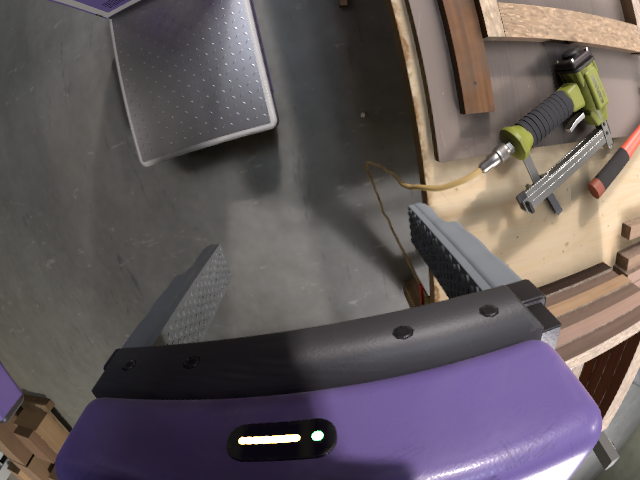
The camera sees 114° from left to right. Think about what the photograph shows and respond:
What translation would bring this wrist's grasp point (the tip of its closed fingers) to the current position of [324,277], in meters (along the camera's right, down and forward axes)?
(0.022, 0.159, 1.187)

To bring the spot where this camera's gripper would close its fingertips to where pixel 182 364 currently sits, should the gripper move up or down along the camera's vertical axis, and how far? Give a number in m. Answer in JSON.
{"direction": "down", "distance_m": 0.029}

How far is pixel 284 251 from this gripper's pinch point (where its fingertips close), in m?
1.151

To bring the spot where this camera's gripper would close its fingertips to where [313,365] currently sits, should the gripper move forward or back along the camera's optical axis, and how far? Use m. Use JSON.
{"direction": "back", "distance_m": 0.123}

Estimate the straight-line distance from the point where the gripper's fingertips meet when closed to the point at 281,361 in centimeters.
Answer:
12.2

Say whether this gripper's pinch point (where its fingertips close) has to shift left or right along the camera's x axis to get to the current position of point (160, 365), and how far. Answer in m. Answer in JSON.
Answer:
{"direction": "left", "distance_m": 0.038}

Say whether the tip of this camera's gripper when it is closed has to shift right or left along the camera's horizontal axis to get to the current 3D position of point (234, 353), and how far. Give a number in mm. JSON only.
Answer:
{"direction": "left", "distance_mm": 18}

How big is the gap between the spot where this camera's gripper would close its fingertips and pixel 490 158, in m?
0.308

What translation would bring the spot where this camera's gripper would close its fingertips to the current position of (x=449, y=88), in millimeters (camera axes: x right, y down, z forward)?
(173, -201, 181)

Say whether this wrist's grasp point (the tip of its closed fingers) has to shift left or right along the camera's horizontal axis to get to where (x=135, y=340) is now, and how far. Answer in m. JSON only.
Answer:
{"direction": "left", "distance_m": 0.066}

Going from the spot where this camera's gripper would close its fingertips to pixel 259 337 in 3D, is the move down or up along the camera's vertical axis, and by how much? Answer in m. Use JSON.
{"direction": "down", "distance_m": 0.022}

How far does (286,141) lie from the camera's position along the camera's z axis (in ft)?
3.801

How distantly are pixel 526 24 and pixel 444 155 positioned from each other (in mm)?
230

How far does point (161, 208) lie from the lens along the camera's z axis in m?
1.252

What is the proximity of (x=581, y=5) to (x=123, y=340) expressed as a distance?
220.1 cm

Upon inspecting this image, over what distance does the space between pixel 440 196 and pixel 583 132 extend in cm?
28.4

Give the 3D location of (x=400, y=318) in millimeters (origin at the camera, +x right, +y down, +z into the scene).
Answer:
(19, 18, 71)

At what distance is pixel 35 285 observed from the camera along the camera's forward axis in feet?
4.646

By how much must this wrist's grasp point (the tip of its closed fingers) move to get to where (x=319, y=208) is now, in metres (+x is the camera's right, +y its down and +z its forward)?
(0.000, -0.125, 1.072)

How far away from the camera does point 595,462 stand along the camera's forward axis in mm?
2652
